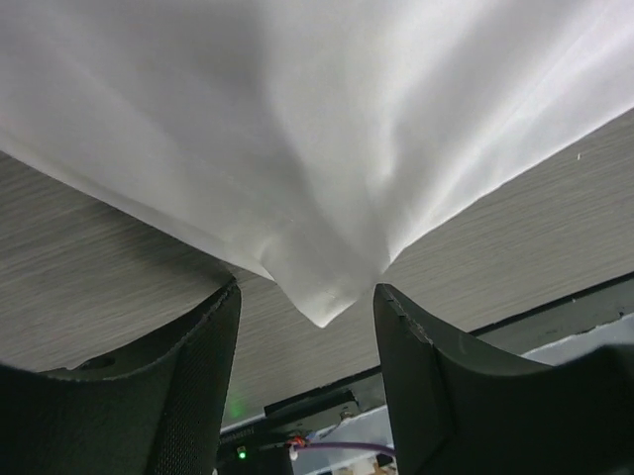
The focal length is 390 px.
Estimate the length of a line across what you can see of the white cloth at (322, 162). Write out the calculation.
Physical size ~ 14.9 cm
Edge pixels: (26, 162), (538, 162)
Size in the image = 538 - 26 = 512 px
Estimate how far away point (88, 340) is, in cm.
15.1
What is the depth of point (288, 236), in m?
0.129
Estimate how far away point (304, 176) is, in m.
0.109
